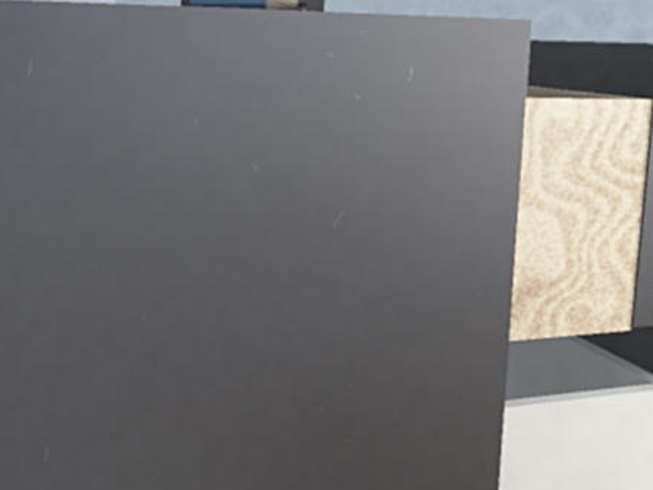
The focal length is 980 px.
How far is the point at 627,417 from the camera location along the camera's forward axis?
18.46 inches

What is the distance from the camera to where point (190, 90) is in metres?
0.36

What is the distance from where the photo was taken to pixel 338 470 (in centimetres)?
41.1

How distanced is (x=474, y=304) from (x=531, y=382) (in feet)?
0.63

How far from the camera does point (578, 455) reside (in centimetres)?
46.4

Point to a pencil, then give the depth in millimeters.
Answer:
(242, 2), 455 millimeters

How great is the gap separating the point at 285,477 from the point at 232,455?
0.084 feet

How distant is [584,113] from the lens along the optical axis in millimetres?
426

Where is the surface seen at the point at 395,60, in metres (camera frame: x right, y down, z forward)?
(0.027, -0.071, 0.382)

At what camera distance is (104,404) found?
371 millimetres

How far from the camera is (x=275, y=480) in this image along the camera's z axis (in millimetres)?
402

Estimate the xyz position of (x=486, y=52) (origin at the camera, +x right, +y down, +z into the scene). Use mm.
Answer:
(64, -77, 394)

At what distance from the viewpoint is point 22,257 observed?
1.149 ft
